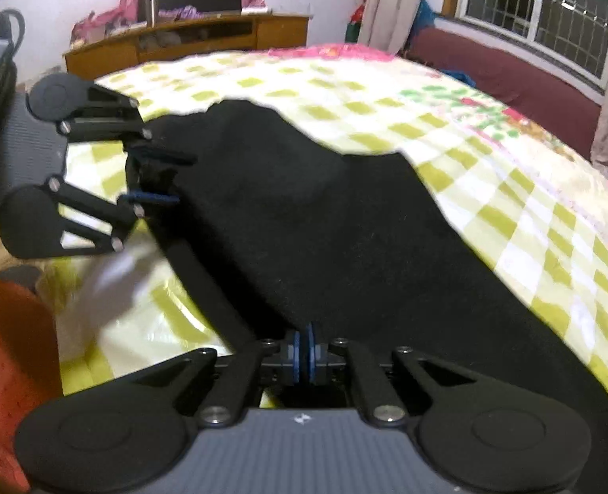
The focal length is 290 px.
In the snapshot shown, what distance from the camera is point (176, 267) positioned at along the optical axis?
0.677 ft

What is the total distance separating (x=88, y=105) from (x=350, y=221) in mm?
216

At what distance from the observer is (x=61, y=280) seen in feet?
0.62

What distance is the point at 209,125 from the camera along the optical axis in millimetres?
312

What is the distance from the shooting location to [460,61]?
164.8cm

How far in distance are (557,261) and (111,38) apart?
161.3 centimetres

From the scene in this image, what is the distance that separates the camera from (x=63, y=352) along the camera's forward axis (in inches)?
5.89

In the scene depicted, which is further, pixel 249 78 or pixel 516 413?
pixel 249 78

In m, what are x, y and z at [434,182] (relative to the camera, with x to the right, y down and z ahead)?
(0.170, -0.085, 0.354)

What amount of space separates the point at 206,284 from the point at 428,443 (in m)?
0.18

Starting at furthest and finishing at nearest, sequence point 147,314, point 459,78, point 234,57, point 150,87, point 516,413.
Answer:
point 459,78, point 234,57, point 150,87, point 147,314, point 516,413

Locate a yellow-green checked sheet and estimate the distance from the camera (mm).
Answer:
(523,214), 342 mm

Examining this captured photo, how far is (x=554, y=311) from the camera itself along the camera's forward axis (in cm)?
21.9

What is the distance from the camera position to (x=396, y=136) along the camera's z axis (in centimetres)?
44.2

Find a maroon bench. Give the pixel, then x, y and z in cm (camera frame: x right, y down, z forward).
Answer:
(515,83), at (145.8, -114.6, 141.9)

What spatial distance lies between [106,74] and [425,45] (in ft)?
7.10

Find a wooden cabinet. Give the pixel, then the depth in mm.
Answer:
(187, 44), 1102 mm

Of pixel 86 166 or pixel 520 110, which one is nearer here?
pixel 86 166

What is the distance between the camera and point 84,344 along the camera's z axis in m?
0.16

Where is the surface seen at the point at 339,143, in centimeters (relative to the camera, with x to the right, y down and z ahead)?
(4.9, -14.2, 38.9)
